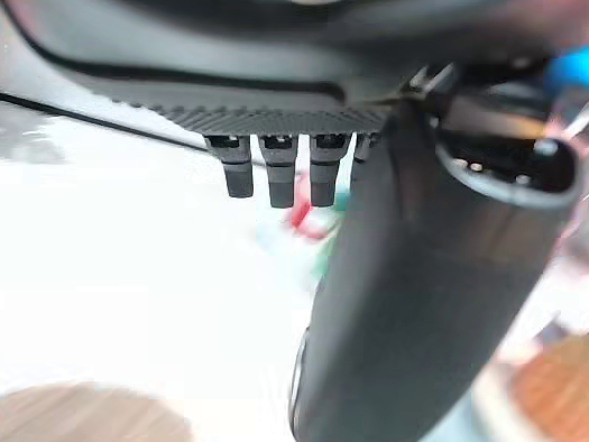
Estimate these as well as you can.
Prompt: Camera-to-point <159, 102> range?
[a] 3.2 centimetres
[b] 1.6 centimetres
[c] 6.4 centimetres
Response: c

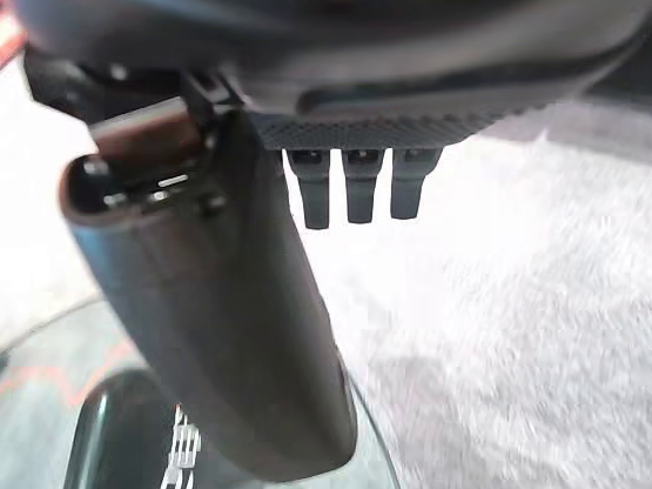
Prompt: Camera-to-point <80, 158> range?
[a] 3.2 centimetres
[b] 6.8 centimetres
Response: b

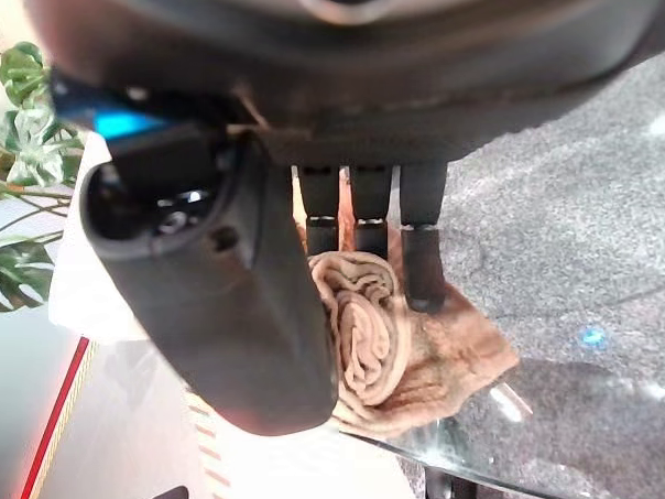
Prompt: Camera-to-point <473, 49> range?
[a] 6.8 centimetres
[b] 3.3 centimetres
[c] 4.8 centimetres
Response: c

